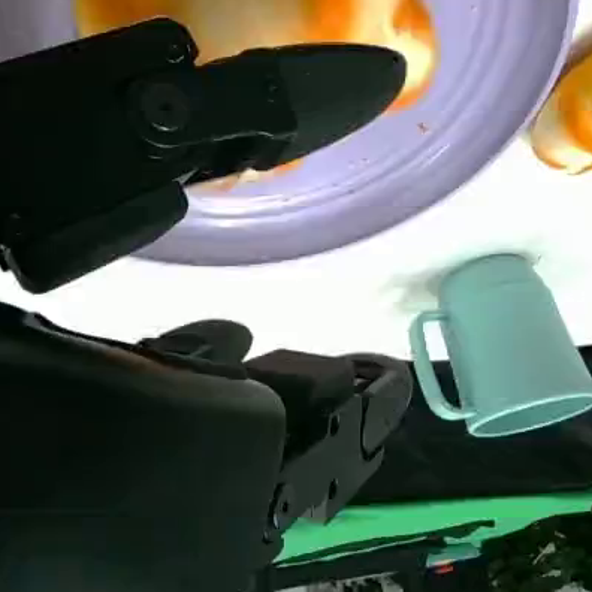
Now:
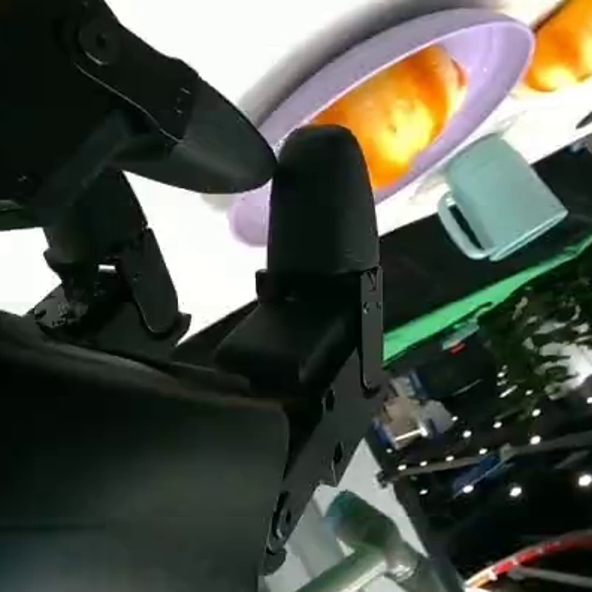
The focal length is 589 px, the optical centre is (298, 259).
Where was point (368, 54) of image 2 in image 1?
out of view
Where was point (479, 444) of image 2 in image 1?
out of view
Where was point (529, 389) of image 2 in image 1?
out of view
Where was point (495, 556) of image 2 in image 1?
out of view
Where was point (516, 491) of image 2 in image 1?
out of view
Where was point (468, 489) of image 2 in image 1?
out of view
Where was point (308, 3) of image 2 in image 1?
out of view
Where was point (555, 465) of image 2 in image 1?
out of view
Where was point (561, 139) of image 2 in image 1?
out of view
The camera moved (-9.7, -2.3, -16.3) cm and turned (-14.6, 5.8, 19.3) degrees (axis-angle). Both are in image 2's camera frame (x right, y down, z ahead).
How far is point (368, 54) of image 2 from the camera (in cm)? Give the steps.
In image 1: out of view, so can't triangulate
Depth ≈ 24.9 cm
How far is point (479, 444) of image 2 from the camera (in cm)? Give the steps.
In image 1: out of view, so can't triangulate
Depth ≈ 468.8 cm
